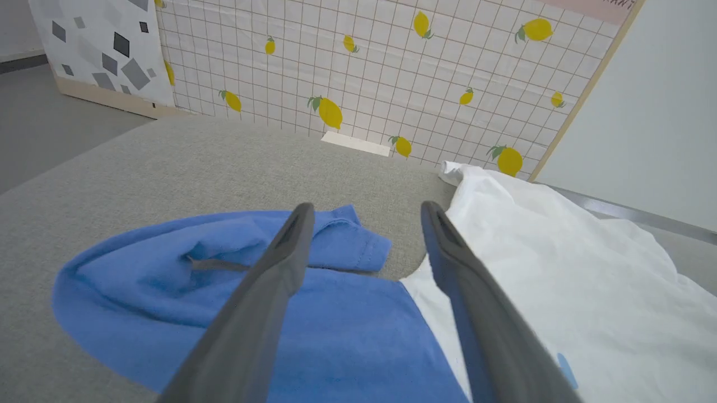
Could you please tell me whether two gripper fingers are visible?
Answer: Yes, two gripper fingers are visible.
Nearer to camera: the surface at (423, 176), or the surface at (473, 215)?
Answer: the surface at (473, 215)
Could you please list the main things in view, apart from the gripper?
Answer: Blue cloth, white cloth, lemon-patterned backdrop
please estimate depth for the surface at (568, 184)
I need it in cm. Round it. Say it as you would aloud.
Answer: one hundred seven centimetres
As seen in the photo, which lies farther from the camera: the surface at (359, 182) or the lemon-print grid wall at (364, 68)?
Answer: the lemon-print grid wall at (364, 68)
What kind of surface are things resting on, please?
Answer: They are resting on a plain grey surface.
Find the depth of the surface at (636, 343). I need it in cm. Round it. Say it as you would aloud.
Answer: twenty centimetres
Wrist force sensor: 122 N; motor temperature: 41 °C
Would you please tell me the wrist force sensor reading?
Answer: The wrist force sensor reads 122 N.
